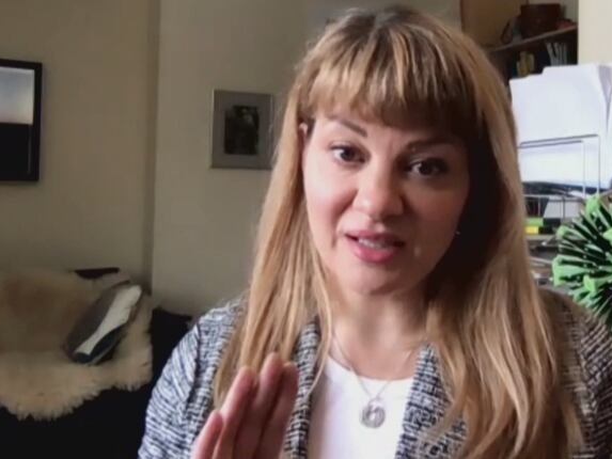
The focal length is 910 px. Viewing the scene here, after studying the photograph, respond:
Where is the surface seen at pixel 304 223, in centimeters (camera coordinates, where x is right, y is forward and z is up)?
(0, 112, 1)

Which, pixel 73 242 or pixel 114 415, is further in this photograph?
pixel 73 242

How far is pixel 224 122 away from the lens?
387cm

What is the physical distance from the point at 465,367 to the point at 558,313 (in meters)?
0.12

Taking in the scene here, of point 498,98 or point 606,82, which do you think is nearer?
point 498,98

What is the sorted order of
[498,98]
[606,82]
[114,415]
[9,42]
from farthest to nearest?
[9,42] > [114,415] > [606,82] > [498,98]

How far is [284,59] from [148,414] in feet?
9.95

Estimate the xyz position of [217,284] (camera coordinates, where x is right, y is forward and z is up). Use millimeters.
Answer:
(-384, 3920, -238)

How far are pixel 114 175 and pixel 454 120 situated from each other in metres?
3.09

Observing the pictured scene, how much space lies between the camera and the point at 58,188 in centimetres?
377

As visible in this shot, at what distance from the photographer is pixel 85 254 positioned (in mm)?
3850

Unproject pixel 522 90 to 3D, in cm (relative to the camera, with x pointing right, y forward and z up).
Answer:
(39, 164, 25)

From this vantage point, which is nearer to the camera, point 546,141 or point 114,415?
point 546,141

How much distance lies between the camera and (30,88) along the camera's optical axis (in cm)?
364

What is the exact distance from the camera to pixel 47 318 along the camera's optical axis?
3.51 metres

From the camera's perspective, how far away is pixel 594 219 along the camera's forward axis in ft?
3.86

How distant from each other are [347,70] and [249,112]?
298cm

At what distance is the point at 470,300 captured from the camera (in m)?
1.04

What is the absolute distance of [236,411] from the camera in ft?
2.28

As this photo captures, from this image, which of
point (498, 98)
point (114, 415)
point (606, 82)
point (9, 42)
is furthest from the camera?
point (9, 42)

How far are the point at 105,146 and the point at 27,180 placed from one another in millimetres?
367

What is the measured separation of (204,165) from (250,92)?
379 millimetres

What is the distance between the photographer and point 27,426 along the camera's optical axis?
9.44 ft
